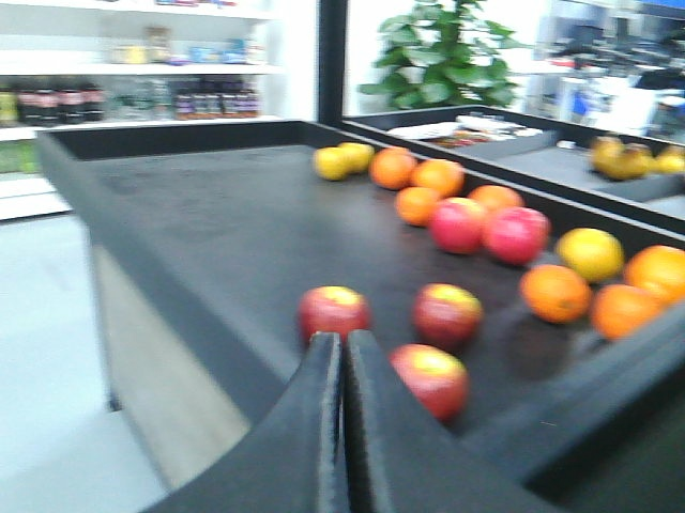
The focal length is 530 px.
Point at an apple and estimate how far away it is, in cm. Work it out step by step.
Position in the image: (431, 373)
Edge pixels: (403, 345), (463, 406)
Size in the image = sqrt((463 - 403)^2 + (406 - 345)^2) = 86 px
Physical size ≈ 7.3 cm
Depth = focal length * physical size / size in the image = 530 * 7.3 / 86 = 45.0 cm
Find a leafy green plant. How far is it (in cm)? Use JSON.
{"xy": [441, 59], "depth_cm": 281.6}
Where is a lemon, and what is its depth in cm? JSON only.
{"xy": [589, 250], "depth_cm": 78.7}
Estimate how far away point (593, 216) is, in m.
0.943
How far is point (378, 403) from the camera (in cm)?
8.6
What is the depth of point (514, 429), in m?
0.413
